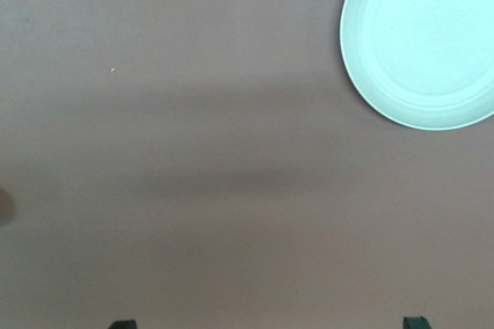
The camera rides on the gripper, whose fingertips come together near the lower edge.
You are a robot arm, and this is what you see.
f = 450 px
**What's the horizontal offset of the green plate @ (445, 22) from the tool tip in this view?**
17.8 cm to the right

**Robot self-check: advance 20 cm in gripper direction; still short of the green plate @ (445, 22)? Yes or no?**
Yes

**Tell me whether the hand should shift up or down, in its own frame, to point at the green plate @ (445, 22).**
Up

